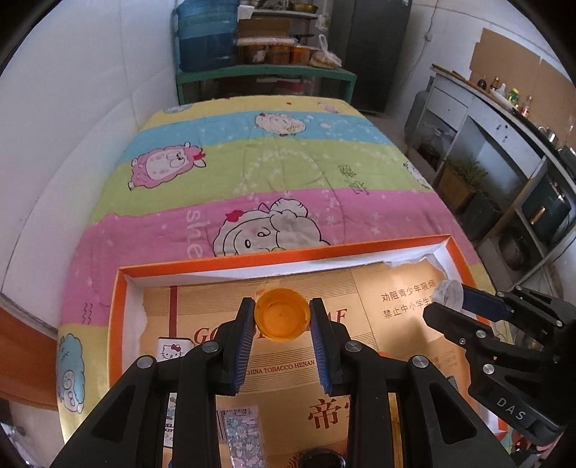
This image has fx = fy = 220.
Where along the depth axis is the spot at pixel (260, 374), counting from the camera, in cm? 13.1 centimeters
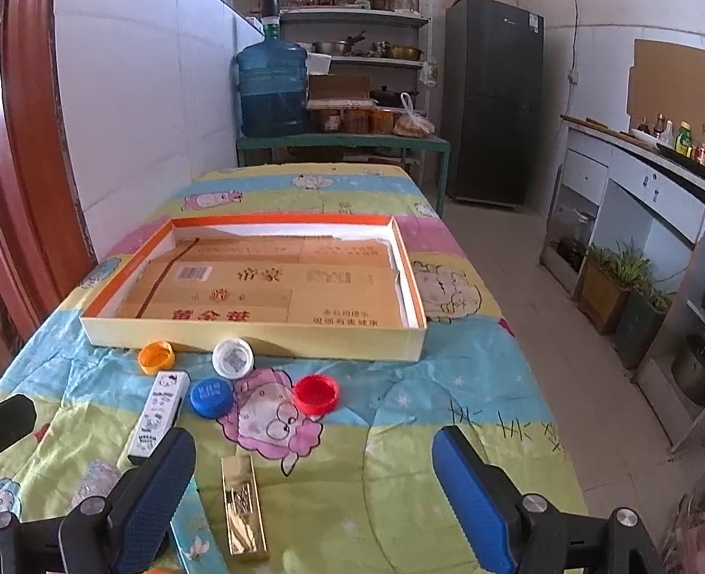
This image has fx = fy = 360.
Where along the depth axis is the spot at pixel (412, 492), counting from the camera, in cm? 18.1 centimeters
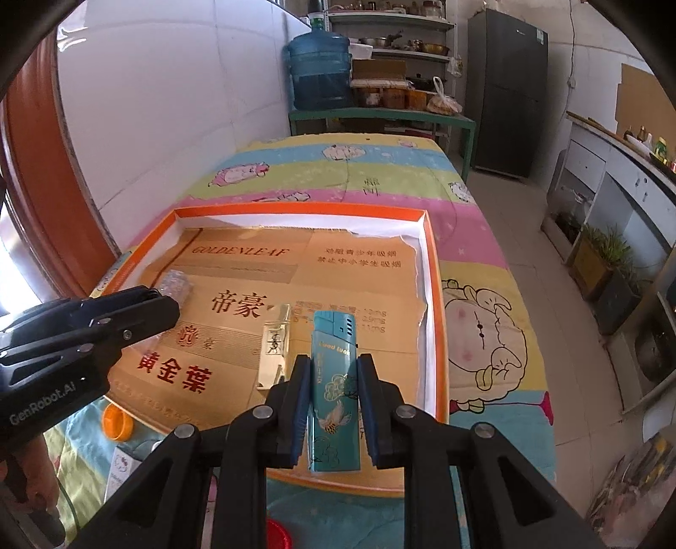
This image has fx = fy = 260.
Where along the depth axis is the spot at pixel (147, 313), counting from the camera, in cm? 10.9 centimeters
